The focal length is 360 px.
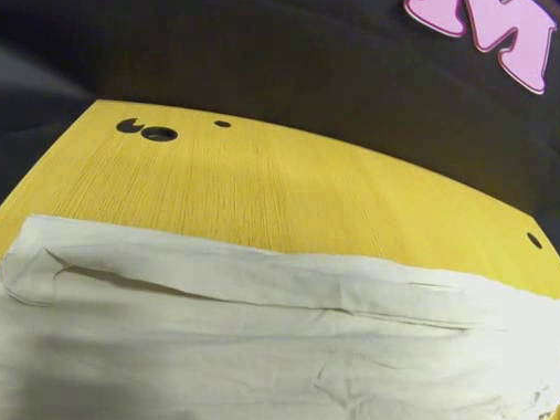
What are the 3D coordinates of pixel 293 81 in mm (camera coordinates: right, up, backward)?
(40, 248, -576)

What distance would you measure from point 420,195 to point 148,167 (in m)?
0.482

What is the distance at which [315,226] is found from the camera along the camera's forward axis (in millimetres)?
419

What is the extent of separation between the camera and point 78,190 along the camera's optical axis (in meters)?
0.330

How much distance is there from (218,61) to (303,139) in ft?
0.728

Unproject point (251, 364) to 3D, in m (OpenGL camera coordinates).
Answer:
(-0.014, -0.114, -0.214)

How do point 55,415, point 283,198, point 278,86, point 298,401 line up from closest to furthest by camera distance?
point 55,415 < point 298,401 < point 283,198 < point 278,86

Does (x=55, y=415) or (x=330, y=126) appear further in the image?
(x=330, y=126)

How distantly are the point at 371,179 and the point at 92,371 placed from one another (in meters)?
0.547

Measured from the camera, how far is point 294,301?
0.916ft

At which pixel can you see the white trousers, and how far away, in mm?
[238, 360], 214 mm

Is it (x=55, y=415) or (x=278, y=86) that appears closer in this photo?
(x=55, y=415)

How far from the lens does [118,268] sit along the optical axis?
0.248 meters

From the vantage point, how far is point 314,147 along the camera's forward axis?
2.111 feet

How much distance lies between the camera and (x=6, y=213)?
0.867ft

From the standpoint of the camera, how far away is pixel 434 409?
0.231 metres

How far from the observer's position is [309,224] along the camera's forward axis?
417mm

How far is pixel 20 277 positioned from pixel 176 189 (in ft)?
0.691
